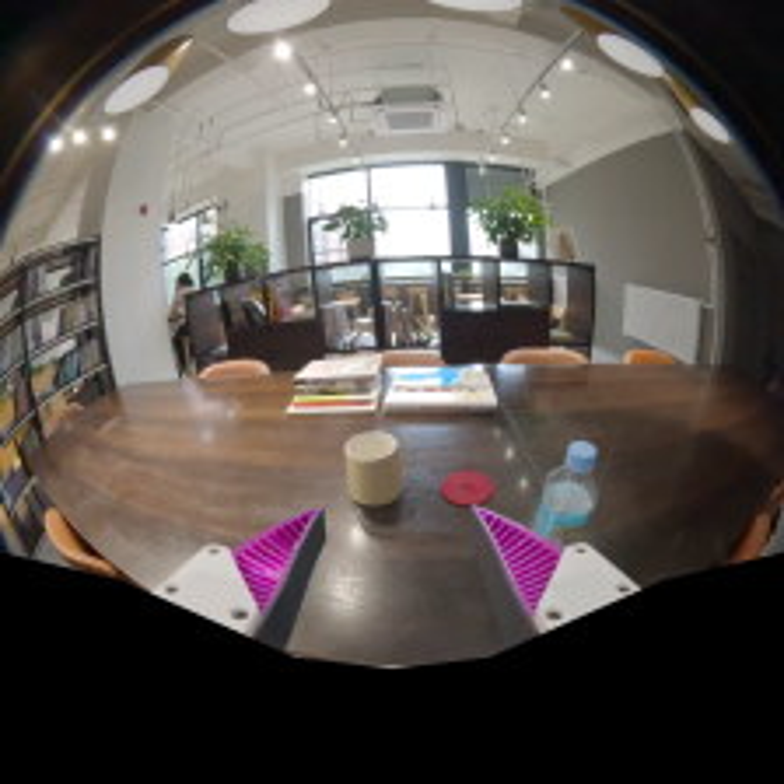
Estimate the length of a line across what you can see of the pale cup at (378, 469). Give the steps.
True size ≈ 7.7 cm
Opposite edges: (348, 469), (400, 469)
Size in pixels = 400 - 348 = 52 px
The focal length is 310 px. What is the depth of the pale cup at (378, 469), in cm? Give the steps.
Depth = focal length × true size / size in pixels = 310 × 7.7 / 52 = 45.9 cm
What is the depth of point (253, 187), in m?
4.655
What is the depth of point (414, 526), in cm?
40.7
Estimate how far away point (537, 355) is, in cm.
109.2
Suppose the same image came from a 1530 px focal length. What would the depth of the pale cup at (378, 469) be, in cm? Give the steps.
Depth = focal length × true size / size in pixels = 1530 × 7.7 / 52 = 226.6 cm
